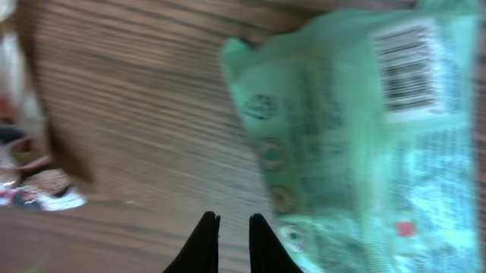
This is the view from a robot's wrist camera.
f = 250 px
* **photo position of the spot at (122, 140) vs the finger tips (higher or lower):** higher
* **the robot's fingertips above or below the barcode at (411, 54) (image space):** below
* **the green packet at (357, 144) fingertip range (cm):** 5
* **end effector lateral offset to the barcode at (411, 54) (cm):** 5 right
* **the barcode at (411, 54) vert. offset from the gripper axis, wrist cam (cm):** 6 up
